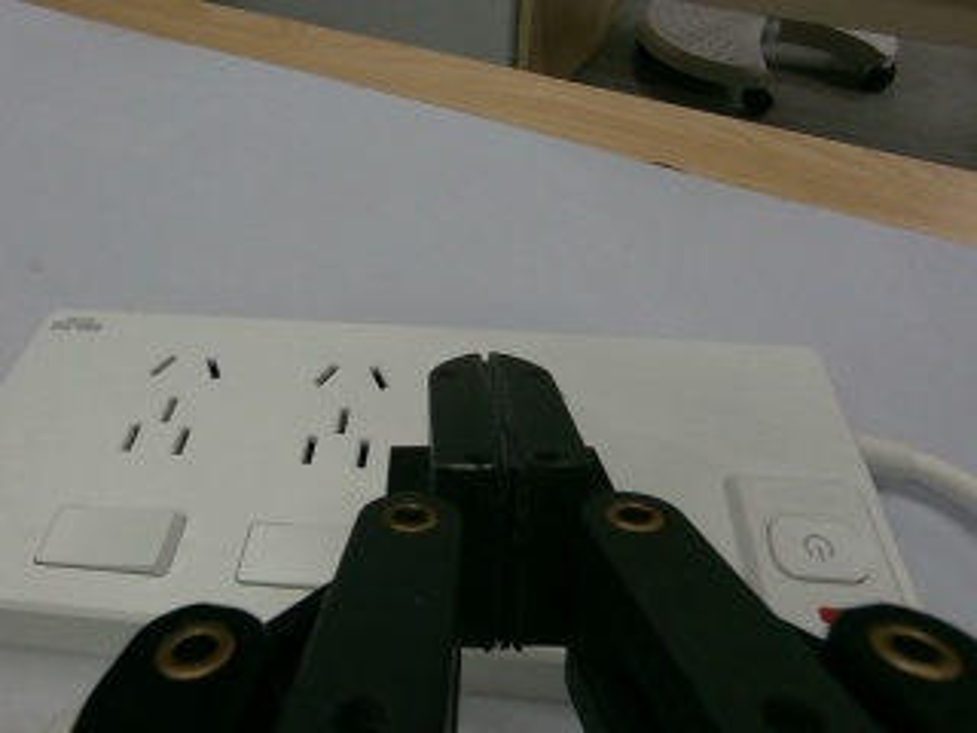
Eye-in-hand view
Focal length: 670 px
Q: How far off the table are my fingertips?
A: About 6.3 centimetres
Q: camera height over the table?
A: About 15.1 centimetres
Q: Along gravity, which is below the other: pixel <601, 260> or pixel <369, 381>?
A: Pixel <601, 260>
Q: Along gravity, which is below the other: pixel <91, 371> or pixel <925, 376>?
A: Pixel <925, 376>
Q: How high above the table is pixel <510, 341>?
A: About 2.4 centimetres
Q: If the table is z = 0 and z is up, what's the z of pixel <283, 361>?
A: About 2.4 centimetres
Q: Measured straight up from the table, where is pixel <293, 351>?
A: About 2.4 centimetres
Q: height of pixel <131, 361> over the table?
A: About 2.4 centimetres
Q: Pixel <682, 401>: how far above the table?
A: About 2.4 centimetres
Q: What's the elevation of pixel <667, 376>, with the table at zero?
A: About 2.4 centimetres
